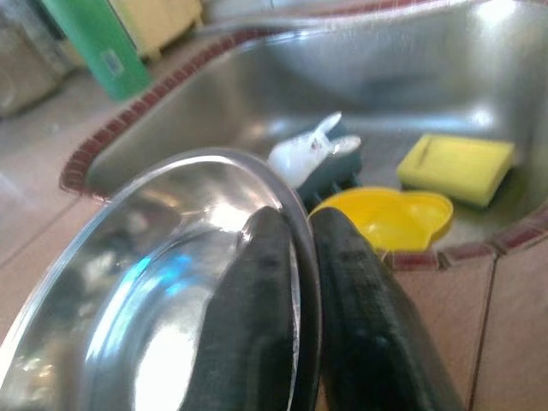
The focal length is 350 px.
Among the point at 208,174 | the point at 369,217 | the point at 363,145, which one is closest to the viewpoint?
the point at 208,174

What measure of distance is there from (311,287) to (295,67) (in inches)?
17.75

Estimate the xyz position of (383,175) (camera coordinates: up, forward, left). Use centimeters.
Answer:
(3.1, 41.2, -13.2)

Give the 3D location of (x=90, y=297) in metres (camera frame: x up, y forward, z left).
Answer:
(-0.047, 0.166, 0.089)

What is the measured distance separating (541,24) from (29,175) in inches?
20.34

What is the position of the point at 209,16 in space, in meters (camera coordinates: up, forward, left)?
(0.318, 0.588, 0.110)

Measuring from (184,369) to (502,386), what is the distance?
113 mm

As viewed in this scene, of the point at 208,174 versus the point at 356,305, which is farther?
the point at 208,174

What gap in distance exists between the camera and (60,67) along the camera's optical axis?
58.0cm

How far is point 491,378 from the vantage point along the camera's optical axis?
0.107 metres

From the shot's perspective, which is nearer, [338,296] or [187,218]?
[338,296]

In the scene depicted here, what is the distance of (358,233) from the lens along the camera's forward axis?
0.281 ft

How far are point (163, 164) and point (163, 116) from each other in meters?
0.304

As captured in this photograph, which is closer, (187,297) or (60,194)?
(187,297)

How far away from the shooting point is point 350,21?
40.0cm

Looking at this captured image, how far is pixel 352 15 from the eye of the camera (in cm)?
39.6

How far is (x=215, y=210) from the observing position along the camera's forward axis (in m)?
0.161

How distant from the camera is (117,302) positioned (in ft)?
0.554

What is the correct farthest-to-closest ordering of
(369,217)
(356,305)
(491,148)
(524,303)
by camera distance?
(491,148), (369,217), (524,303), (356,305)

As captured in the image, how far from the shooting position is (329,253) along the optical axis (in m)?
0.078

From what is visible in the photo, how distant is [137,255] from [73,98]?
483 mm

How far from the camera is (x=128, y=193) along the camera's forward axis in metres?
0.164

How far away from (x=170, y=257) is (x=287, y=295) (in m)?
0.118
